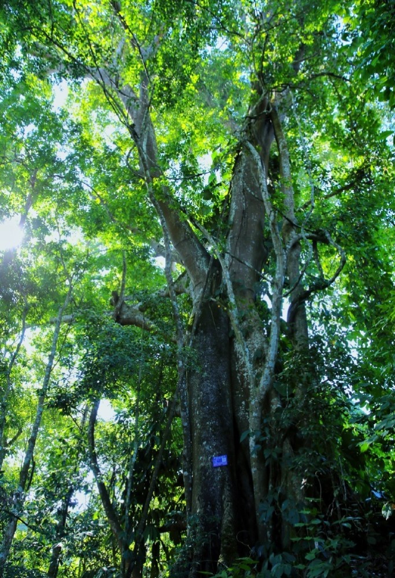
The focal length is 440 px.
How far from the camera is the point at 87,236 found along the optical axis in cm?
919

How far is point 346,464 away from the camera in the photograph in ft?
14.6

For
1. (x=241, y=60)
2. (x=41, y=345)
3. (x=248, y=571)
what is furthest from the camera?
(x=41, y=345)

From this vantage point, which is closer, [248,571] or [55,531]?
[248,571]

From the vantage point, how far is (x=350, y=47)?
362cm

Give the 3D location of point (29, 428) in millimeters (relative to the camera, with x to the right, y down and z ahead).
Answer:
(-4529, 3743, 11891)

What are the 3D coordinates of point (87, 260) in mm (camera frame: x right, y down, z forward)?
(-2271, -580, 9133)

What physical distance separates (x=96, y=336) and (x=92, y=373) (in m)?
0.60

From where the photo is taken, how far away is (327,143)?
12.3 meters

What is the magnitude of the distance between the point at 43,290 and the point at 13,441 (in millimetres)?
5248

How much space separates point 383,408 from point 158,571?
12.4 feet

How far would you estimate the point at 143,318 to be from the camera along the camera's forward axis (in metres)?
6.45

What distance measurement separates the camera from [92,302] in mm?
9656

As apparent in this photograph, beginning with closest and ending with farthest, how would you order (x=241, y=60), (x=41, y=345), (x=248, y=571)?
(x=248, y=571)
(x=241, y=60)
(x=41, y=345)

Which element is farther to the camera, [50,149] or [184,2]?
[50,149]

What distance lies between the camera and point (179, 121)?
996 cm

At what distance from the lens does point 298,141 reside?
8570mm

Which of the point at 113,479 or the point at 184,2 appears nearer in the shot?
the point at 113,479

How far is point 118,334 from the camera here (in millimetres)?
5484

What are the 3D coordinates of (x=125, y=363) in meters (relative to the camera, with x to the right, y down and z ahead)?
(-0.85, 0.88, 5.21)

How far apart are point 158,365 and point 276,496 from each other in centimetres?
232

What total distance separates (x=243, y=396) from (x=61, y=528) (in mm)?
2503

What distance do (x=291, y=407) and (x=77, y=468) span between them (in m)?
2.69
